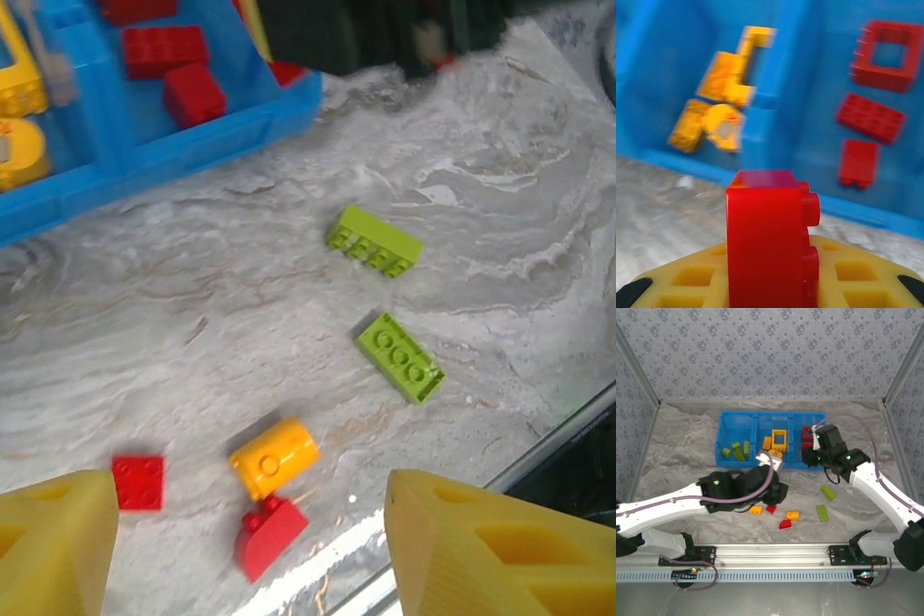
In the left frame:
Would the red square seen at (137, 481) remain out ahead of the end effector after it moves 3 inches forward? Yes.
Would the red sloped brick seen at (268, 536) remain out ahead of the end effector after it moves 4 inches forward? Yes.
Would the yellow cylinder seen at (274, 457) remain out ahead of the end effector after it moves 15 inches forward? No.
If you want to line up with the red sloped brick seen at (268, 536), is it a left or a right move? Right, that's it.
Horizontal alignment with the red square seen at (137, 481) requires moving which way, left or right? The answer is left.
The yellow cylinder seen at (274, 457) right of the gripper? Yes.
Q: Based on the wrist camera image, which vertical direction must the end effector shift to point directly at the red sloped brick seen at (268, 536)? Direction: down.
